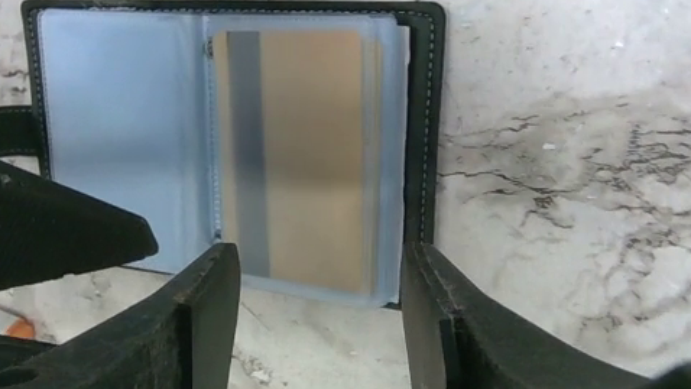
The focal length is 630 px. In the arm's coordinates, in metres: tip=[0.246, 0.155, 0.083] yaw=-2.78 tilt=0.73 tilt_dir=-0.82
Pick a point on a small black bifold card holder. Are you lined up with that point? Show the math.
Small black bifold card holder: pixel (232, 116)
Where the gripper would land, going straight down: (383, 200)
Error right in the picture: about -0.053 m
Error up in the picture: about 0.026 m
Picture right, in the arm's axes = (cos(yaw), sin(yaw)) = (cos(-2.78), sin(-2.78)) = (-0.935, -0.354)
Picture up, in the arm's axes = (-sin(yaw), cos(yaw)) = (0.354, -0.935)
Move = error right * picture right + error up * picture up = -0.053 * (-0.935, -0.354) + 0.026 * (0.354, -0.935) = (0.059, -0.006) m
Target = tip + move = (0.246, 0.155) + (0.059, -0.006) = (0.305, 0.149) m
Distance to move = sqrt(0.059^2 + (-0.006)^2) = 0.059 m
Lined up (within 0.02 m)? 0.059 >= 0.02, so no
